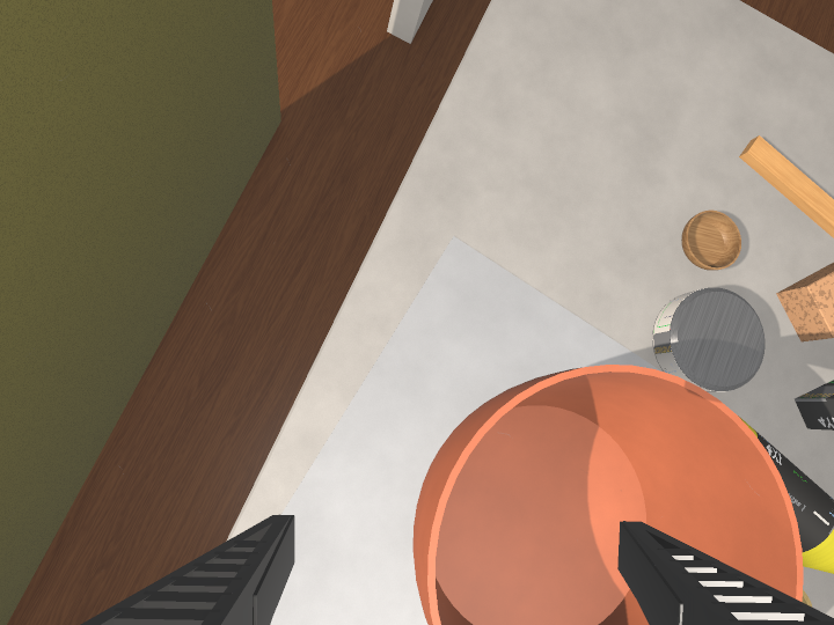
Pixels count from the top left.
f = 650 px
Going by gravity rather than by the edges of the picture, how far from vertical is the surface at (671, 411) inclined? 5°
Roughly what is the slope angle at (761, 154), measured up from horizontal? 1°
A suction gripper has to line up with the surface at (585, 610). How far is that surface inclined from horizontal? 0°
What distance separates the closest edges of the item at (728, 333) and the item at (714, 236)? 2 cm
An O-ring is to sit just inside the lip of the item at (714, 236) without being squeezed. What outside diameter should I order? 5 cm
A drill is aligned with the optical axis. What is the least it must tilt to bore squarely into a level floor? 13°
